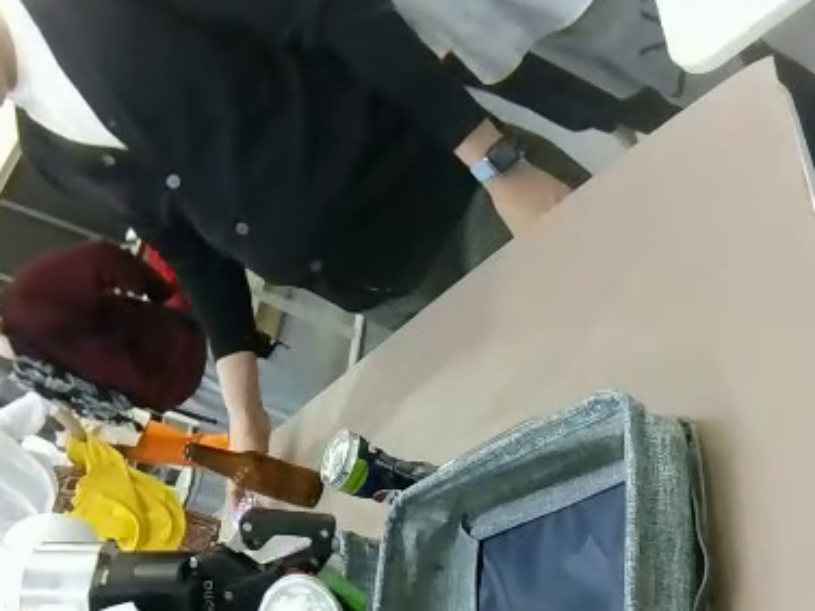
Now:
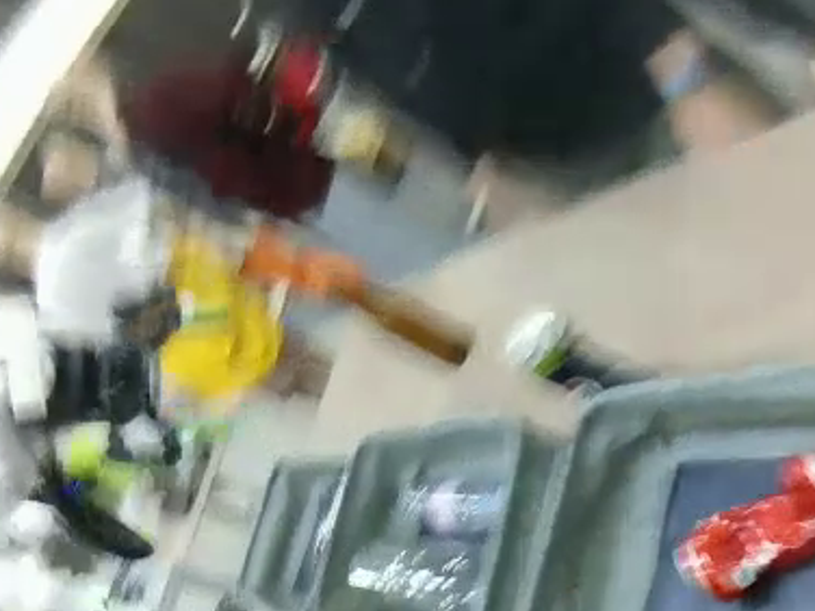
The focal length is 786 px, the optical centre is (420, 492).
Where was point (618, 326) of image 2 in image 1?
[429, 440]
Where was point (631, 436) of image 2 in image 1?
[436, 527]
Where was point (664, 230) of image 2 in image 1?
[454, 348]
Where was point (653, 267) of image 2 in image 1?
[449, 382]
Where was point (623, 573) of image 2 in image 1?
out of view
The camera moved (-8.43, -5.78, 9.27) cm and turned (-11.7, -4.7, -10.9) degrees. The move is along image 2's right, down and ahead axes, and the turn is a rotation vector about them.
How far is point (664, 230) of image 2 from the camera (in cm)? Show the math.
Match in image 1: (454, 348)
Lens distortion: too large to triangulate
Depth ≈ 70.3 cm
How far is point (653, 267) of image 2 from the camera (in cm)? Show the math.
Match in image 1: (449, 382)
Lens distortion: too large to triangulate
Depth ≈ 70.1 cm
